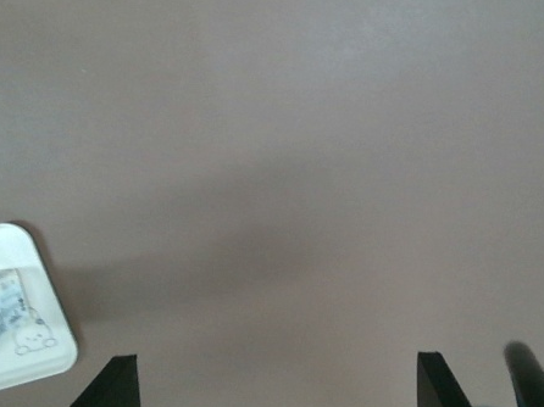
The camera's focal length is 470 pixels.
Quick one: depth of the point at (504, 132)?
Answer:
570 mm
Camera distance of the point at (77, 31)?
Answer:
581 mm
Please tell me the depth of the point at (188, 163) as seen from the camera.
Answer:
610 mm
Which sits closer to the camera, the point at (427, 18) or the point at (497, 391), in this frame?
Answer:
the point at (427, 18)
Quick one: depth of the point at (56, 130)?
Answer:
613 mm
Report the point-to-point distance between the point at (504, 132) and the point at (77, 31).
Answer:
541 mm
